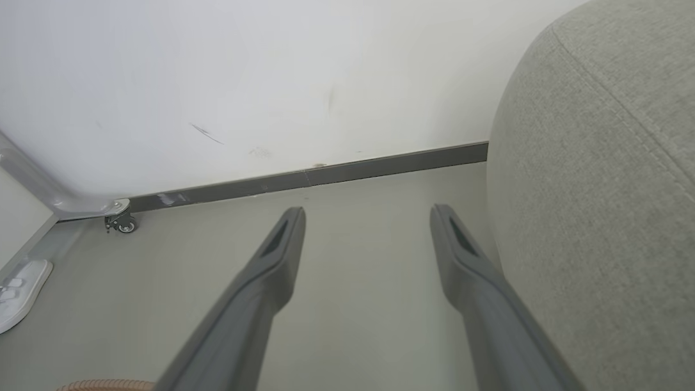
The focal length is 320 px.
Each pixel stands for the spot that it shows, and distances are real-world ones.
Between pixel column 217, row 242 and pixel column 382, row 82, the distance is 43.4 cm.
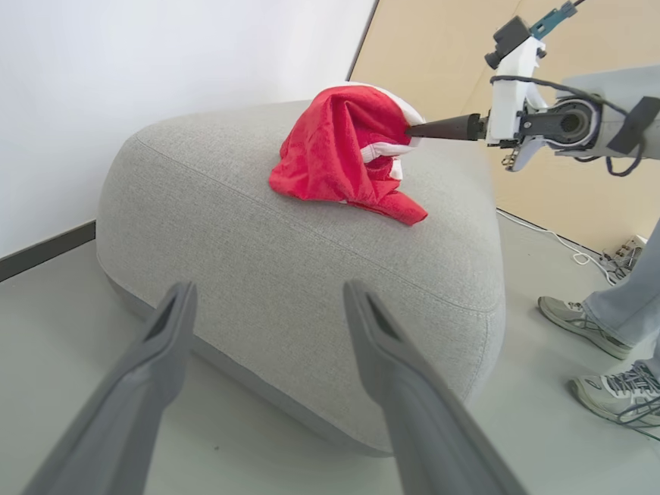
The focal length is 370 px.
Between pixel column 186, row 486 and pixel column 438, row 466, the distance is 49.5 cm.
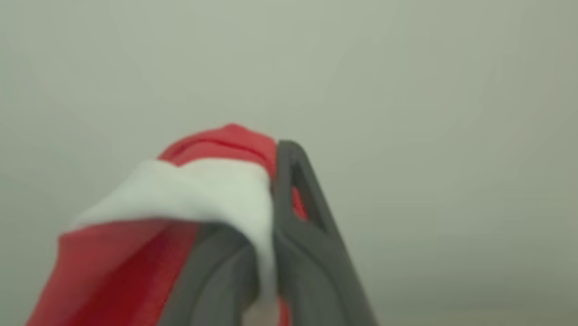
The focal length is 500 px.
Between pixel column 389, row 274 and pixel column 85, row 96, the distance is 49.0 cm.
